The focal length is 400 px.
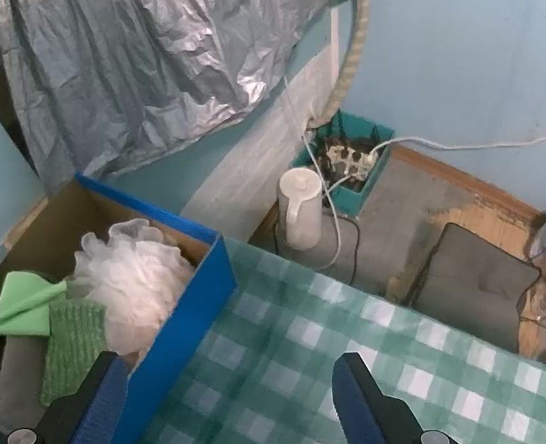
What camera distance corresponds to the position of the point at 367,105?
1393 mm

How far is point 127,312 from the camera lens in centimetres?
35.5

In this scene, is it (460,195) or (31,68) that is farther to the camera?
(460,195)

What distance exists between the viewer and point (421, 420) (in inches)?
14.52

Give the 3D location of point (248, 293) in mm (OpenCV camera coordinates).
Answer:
(-29, 84, 468)

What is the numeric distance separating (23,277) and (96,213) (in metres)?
0.165

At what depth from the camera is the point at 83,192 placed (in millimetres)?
479

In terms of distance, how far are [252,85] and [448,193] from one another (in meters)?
1.020

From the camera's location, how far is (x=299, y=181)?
1.153 meters

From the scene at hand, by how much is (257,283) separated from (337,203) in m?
0.884

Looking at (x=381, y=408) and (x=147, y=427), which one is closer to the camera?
(x=381, y=408)

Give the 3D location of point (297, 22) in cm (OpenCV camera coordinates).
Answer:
(6.4, -44.4, 82.1)

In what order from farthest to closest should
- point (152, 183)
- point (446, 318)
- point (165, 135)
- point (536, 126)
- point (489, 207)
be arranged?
point (489, 207), point (536, 126), point (446, 318), point (152, 183), point (165, 135)

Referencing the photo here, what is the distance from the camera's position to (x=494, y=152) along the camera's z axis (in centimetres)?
122.2

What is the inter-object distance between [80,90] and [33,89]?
0.069 meters

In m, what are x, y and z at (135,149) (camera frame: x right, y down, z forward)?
(-0.221, -0.121, 0.624)

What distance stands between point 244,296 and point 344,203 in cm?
90.4

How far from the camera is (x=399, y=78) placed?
1225 mm

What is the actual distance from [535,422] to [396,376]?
18.6cm

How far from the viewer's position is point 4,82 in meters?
0.493

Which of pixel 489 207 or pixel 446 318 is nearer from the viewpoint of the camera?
pixel 446 318

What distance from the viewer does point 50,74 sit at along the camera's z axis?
0.439 metres

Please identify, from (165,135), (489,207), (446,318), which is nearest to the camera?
(165,135)
